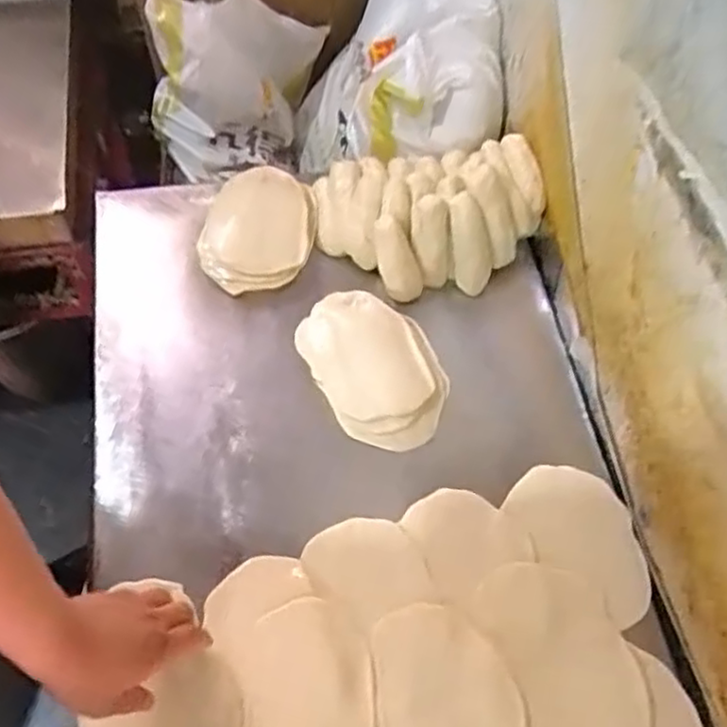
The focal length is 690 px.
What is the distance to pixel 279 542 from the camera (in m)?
0.747

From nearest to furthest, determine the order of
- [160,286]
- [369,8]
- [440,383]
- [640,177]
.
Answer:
[640,177] → [440,383] → [160,286] → [369,8]

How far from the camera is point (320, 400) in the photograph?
853 millimetres

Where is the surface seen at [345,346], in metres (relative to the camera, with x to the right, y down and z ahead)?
(-0.023, -0.019, 0.863)

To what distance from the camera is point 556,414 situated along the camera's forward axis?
87.2cm

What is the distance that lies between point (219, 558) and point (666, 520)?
0.480 metres

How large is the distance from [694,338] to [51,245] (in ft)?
2.792

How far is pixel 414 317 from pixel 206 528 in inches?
15.40

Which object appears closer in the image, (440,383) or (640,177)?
(640,177)

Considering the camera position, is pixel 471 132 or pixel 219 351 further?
pixel 471 132

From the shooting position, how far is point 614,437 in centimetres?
82.9

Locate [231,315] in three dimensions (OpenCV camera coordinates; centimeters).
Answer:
(-17.5, -6.2, 92.8)

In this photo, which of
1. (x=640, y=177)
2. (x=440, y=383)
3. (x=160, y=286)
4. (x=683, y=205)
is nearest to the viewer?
(x=683, y=205)

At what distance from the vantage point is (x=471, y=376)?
0.908m

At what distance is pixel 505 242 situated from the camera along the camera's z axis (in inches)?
37.90

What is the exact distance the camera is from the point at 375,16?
119.2 centimetres

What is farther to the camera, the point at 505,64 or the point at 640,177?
the point at 505,64

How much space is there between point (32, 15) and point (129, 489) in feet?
2.935

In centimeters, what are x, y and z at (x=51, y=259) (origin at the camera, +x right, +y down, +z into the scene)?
(-46.6, -15.4, 104.3)

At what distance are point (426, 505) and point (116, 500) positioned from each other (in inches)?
13.99

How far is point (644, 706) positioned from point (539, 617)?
129 mm

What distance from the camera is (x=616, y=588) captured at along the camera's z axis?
720 mm

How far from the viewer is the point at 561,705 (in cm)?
68.1
